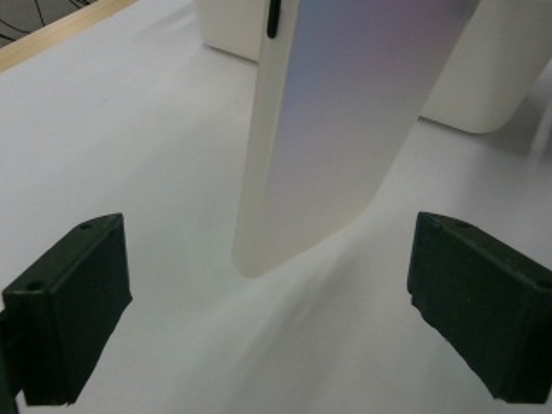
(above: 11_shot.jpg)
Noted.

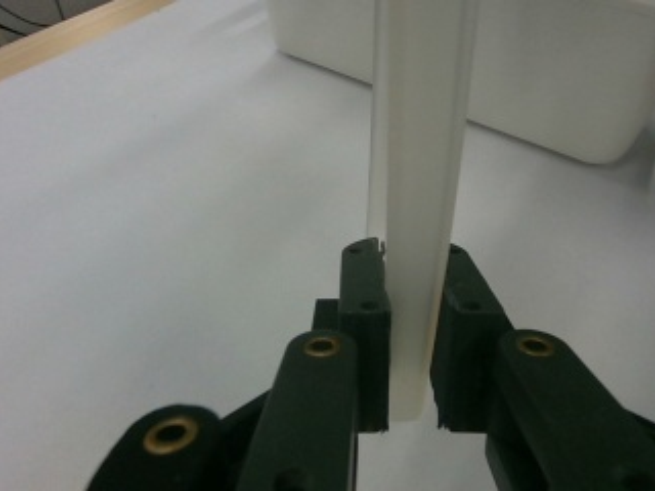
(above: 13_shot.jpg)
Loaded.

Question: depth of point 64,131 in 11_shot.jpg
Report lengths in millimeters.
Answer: About 274 millimeters.

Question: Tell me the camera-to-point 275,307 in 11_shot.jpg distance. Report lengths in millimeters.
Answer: About 189 millimeters.

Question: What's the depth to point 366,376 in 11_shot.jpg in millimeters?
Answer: About 170 millimeters.

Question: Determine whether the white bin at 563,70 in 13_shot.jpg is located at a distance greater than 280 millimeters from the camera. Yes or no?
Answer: No.

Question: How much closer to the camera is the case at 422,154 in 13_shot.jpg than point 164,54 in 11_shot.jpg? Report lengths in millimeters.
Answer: 285 millimeters.

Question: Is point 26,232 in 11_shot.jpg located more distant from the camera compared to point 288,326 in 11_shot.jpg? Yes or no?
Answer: Yes.

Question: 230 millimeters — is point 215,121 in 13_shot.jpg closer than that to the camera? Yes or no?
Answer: No.

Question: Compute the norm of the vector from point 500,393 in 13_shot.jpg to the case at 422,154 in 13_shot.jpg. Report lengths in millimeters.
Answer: About 42 millimeters.

